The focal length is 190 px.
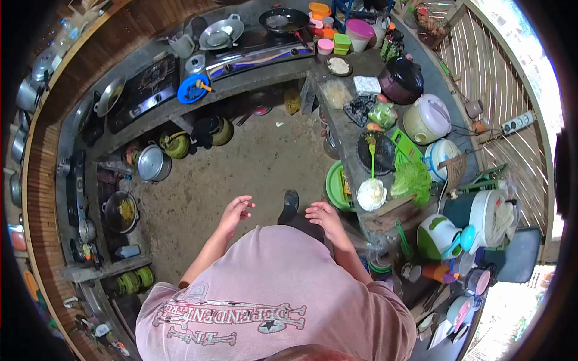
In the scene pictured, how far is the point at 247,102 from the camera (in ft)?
5.728

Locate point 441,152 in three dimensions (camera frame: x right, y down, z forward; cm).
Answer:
(88.7, -12.1, 78.5)

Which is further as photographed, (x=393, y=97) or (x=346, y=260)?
(x=393, y=97)

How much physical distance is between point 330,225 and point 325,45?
3.857 feet

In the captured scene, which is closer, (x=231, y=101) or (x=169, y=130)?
(x=169, y=130)

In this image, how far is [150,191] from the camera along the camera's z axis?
5.405ft

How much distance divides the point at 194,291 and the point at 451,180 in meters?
1.223

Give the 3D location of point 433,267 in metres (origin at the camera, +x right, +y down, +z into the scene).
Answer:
(0.673, 0.427, 0.561)

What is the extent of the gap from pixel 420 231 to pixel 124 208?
2.654 m

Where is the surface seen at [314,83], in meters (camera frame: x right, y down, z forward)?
(0.177, -0.590, 1.097)

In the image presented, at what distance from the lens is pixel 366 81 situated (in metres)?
0.997

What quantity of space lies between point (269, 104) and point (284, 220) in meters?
1.158

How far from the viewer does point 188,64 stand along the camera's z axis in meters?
1.060

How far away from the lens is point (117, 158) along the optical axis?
1.479 meters

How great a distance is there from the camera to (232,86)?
1.067 m

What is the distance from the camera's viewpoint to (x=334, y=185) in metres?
1.313

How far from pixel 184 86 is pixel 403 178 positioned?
1.515m

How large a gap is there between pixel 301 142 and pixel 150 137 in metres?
1.544

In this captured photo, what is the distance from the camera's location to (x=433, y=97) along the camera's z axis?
76.9 cm

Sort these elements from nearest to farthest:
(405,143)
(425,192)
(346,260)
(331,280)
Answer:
(331,280) → (346,260) → (425,192) → (405,143)

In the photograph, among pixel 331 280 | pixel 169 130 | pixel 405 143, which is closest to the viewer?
pixel 331 280

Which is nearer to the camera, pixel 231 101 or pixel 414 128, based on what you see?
pixel 414 128

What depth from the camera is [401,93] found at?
0.924 m
